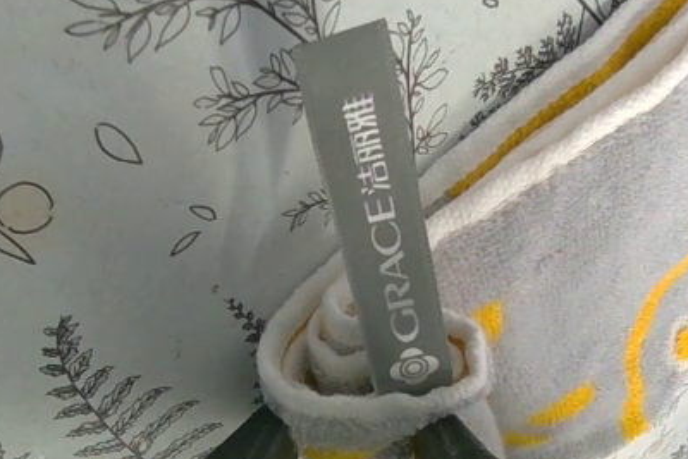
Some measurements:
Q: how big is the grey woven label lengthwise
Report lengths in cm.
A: I make the grey woven label about 5.8 centimeters.
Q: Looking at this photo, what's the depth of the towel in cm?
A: Looks like 16.2 centimeters.
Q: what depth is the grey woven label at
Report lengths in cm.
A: About 10.1 centimeters.
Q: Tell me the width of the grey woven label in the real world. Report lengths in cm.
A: Approximately 1.2 centimeters.
